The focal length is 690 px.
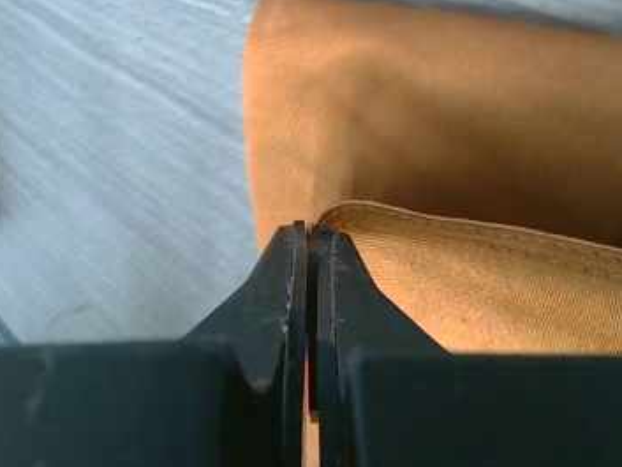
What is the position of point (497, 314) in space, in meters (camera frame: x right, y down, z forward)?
(0.037, 0.016, 0.137)

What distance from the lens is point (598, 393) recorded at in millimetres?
34

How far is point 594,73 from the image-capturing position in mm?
114

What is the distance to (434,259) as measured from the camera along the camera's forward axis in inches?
5.47

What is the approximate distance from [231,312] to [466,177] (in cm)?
6.4

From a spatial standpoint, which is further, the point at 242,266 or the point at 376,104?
the point at 242,266

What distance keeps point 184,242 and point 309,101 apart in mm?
101

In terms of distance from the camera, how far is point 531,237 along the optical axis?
121 millimetres

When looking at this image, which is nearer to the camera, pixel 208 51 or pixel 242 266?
pixel 208 51

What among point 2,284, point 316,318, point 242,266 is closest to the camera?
point 316,318

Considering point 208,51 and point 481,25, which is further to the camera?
point 208,51

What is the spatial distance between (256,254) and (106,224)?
0.096m

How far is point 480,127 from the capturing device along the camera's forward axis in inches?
5.19

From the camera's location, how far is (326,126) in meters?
0.157

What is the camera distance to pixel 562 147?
0.402ft

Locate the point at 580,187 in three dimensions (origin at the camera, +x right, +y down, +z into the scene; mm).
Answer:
(49, -8, 124)

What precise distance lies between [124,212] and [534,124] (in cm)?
18.4

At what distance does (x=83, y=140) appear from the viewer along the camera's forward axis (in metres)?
0.272

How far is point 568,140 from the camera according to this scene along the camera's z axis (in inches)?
4.77

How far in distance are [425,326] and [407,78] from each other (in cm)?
5.4

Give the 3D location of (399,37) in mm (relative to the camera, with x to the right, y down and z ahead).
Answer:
(18, -40, 138)

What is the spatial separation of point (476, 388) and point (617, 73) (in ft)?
0.309

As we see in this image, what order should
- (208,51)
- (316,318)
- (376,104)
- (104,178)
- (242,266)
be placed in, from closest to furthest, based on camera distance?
(316,318), (376,104), (208,51), (242,266), (104,178)
